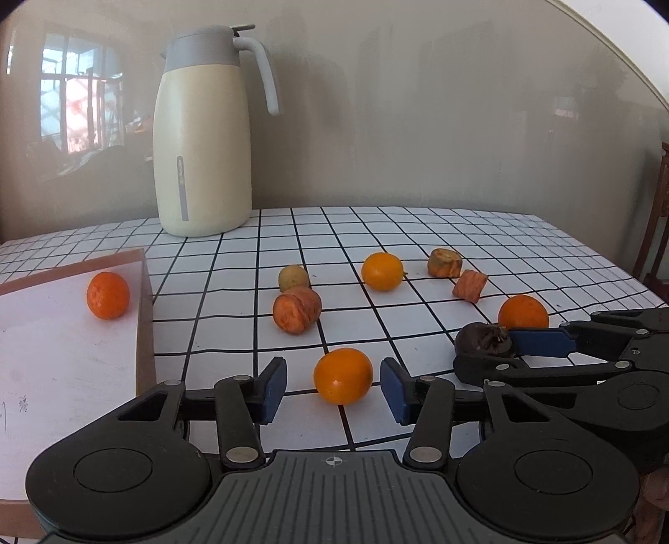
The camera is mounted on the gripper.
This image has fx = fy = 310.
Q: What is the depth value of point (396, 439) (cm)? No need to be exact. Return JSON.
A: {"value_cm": 15}
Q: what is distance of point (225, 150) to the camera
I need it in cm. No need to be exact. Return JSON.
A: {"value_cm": 33}
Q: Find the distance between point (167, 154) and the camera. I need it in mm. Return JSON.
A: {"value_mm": 306}
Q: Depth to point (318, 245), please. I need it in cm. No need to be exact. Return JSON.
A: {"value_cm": 36}
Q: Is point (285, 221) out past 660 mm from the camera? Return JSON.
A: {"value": false}
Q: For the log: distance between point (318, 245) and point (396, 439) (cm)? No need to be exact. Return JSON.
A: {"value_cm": 25}
